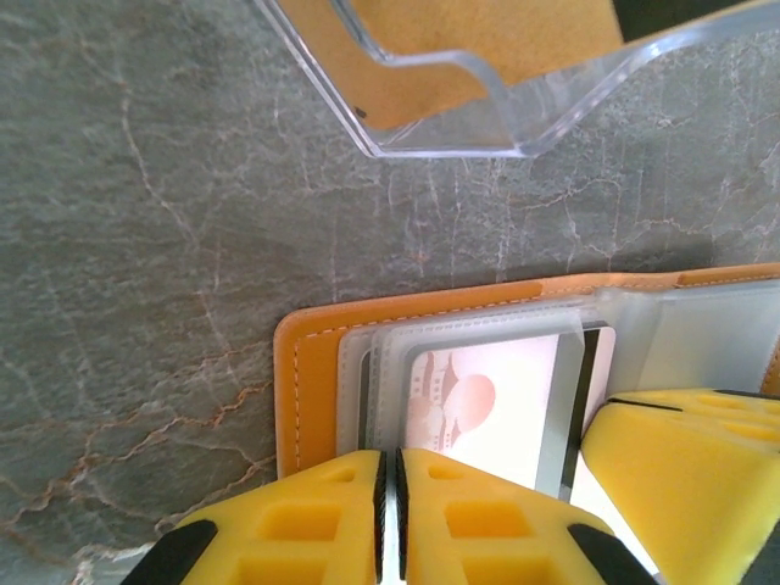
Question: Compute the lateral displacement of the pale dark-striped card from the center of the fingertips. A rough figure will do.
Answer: Right: 20 mm.

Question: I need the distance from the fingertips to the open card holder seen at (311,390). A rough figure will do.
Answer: Around 24 mm.

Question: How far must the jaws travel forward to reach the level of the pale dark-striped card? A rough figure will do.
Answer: Around 11 mm.

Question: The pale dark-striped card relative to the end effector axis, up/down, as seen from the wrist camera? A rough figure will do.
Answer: Up: 8 mm.

